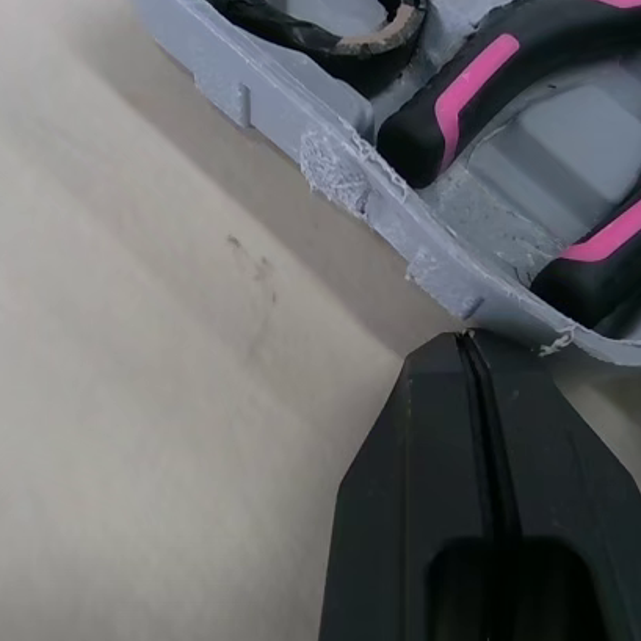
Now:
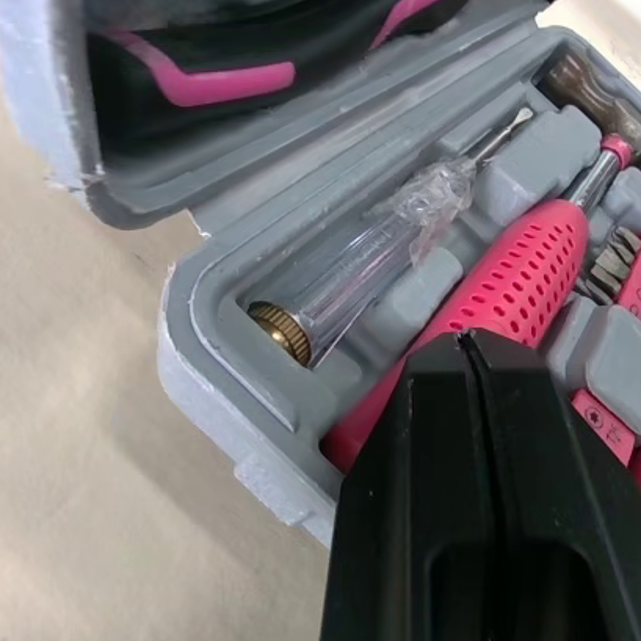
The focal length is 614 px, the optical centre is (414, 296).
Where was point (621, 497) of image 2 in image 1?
on the gripper
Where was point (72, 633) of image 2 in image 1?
out of view
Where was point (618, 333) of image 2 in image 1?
out of view
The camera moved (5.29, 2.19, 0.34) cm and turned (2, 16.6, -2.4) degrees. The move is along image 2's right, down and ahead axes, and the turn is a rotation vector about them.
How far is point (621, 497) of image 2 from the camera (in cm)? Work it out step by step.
In image 1: it moves with the camera, so can't triangulate
Estimated depth ≈ 6.2 cm
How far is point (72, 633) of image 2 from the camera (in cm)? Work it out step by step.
In image 1: out of view, so can't triangulate
Estimated depth ≈ 8.4 cm
